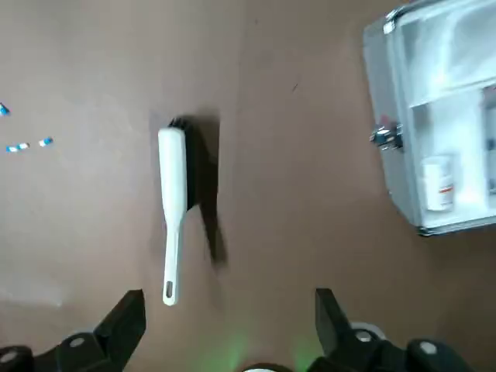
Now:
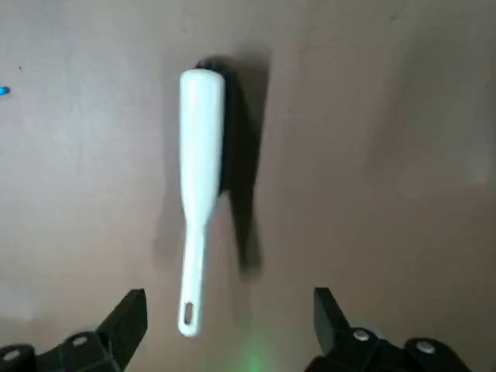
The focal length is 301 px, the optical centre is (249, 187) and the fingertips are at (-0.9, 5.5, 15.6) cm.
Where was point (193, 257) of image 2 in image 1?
[171, 250]
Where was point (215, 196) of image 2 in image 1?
[185, 209]
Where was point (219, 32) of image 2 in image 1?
[185, 99]
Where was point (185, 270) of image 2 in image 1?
[166, 259]
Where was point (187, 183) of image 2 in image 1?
[166, 201]
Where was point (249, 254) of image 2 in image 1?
[218, 252]
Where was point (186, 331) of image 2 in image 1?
[168, 302]
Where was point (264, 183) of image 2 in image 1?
[224, 200]
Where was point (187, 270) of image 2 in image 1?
[167, 259]
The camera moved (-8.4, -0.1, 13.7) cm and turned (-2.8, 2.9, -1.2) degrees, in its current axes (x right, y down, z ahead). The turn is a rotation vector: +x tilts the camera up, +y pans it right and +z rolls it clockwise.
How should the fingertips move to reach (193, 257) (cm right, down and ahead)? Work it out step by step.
Same point in image 1: (171, 250)
Lens distortion: small
With the camera's turn undone = (171, 250) rotated by (2.8, -2.9, 1.2) degrees = (154, 234)
Disparity in x = 154 - 193 = -39 px
Pixels from centre = 154 - 249 = -95 px
Depth = (focal length · move right - pixels from centre · move ahead) / disparity = (301 · (-8.4) - (-95) · 13.7) / (-39) = (-2528.4 - (-1301.5)) / (-39) = -1226.9 / (-39) = 31.5 cm
Right of the camera = (x - centre x) · depth / focal length = (193 - 249) · 31.5 / 301 = -5.9 cm
Down from the camera = (y - centre y) · depth / focal length = (257 - 187) · 31.5 / 301 = 7.3 cm
Offset = (right, down, depth) - fingertips = (-5.9, 7.3, 31.5) - (-0.9, 5.5, 15.6) = (-5.0, 1.8, 15.9) cm
Would the fingertips close on that exact spot? no
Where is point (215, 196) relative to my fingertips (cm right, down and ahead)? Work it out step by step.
Same point in image 1: (185, 209)
Lens distortion: small
With the camera's turn undone = (185, 209) rotated by (2.8, -2.9, 1.2) degrees = (169, 193)
Disparity in x = 169 - 215 = -46 px
Pixels from centre = 169 - 249 = -80 px
Depth = (focal length · move right - pixels from centre · move ahead) / disparity = (301 · (-8.4) - (-80) · 13.7) / (-46) = (-2528.4 - (-1096)) / (-46) = -1432.4 / (-46) = 31.1 cm
Right of the camera = (x - centre x) · depth / focal length = (215 - 249) · 31.1 / 301 = -3.5 cm
Down from the camera = (y - centre y) · depth / focal length = (196 - 187) · 31.1 / 301 = 0.9 cm
Offset = (right, down, depth) - fingertips = (-3.5, 0.9, 31.1) - (-0.9, 5.5, 15.6) = (-2.6, -4.6, 15.5) cm
Would the fingertips close on that exact spot? no
